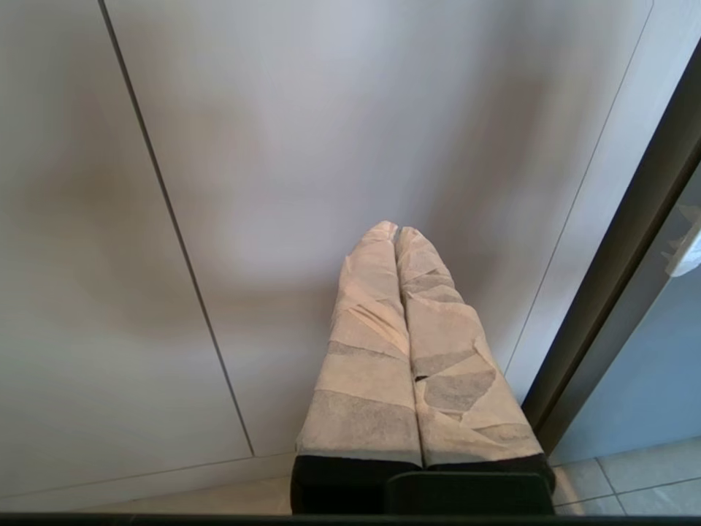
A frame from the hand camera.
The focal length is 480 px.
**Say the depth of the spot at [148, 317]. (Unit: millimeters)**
It's roughly 573 millimeters from the lens.

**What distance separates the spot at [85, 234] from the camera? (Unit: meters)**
Somewhere near 0.473 meters.

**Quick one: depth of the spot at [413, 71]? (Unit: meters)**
Around 0.423 meters.

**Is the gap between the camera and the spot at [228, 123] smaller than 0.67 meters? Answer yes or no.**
Yes

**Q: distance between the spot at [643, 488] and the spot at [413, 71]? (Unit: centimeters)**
Straight line: 100.3 centimeters.

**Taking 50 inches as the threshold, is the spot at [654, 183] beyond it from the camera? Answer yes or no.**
No

